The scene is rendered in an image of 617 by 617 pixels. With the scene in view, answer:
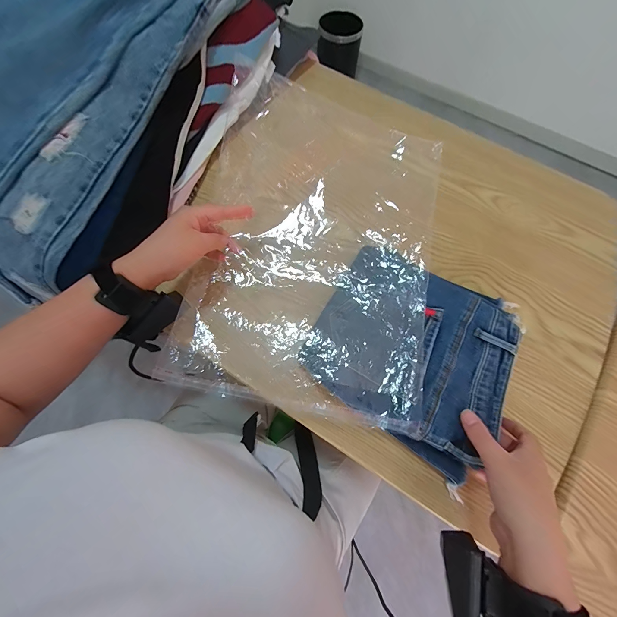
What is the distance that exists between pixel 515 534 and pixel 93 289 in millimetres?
446

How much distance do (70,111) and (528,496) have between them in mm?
674

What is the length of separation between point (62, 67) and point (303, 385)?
0.517m

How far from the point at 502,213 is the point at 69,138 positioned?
0.657m

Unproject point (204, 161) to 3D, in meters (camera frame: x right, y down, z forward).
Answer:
(-0.171, -0.243, 0.477)

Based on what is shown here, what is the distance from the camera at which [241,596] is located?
0.555 ft

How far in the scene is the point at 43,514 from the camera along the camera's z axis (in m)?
0.168

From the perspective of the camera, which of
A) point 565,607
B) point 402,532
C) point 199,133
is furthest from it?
point 402,532

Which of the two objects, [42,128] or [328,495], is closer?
[42,128]

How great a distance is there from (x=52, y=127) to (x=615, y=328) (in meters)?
0.828

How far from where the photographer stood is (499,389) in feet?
1.085

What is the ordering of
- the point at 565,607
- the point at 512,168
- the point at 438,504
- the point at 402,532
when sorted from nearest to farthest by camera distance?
1. the point at 565,607
2. the point at 438,504
3. the point at 512,168
4. the point at 402,532

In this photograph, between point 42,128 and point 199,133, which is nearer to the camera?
point 42,128

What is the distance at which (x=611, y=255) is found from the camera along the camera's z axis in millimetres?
448

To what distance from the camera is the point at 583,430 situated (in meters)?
0.367

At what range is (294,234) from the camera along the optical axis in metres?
0.385

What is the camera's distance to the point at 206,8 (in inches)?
16.23

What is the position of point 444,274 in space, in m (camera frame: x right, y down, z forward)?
(0.203, -0.051, 0.432)

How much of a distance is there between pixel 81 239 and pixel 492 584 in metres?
0.593

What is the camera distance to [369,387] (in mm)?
327

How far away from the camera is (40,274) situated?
403 millimetres

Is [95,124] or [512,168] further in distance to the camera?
[512,168]

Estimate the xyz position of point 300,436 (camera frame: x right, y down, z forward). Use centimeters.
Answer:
(-1.6, 25.0, 56.5)
